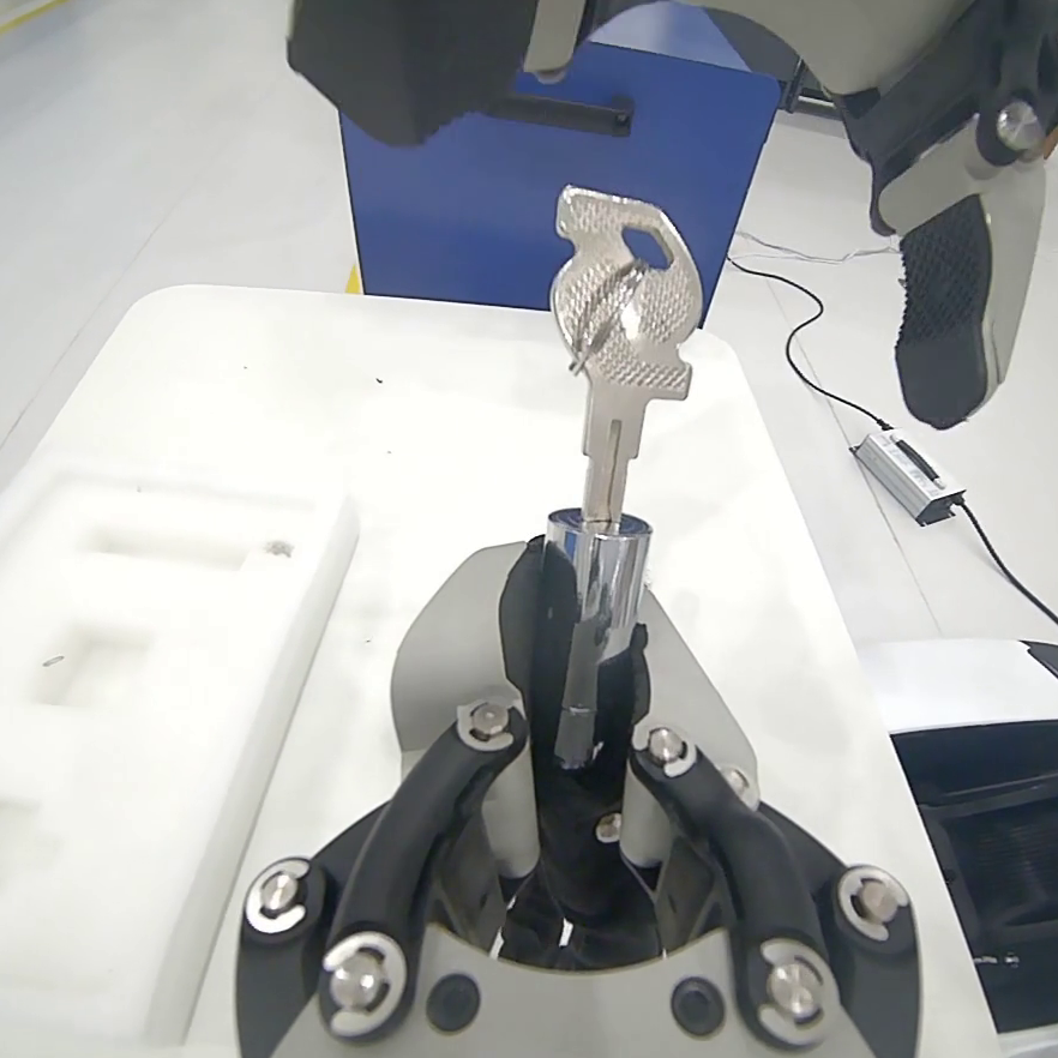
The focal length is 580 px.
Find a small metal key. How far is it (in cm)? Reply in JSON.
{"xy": [625, 314], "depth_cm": 9.7}
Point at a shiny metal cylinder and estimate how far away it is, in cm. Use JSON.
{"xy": [608, 561], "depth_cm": 10.8}
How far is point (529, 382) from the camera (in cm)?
53.3
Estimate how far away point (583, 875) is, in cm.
11.9
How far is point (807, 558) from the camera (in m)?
0.46
